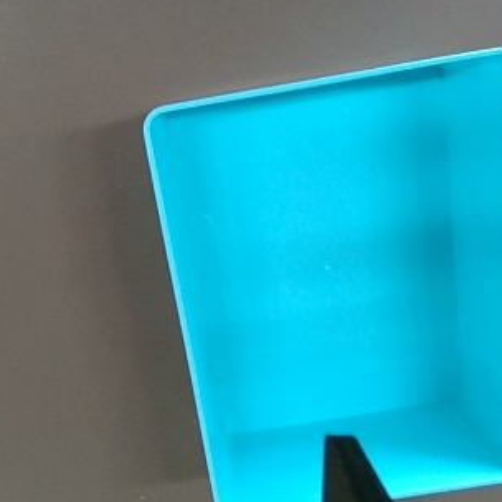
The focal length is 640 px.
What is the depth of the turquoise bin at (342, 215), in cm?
48.8
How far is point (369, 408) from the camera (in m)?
0.570
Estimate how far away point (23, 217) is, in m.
0.521
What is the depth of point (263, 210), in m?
0.522
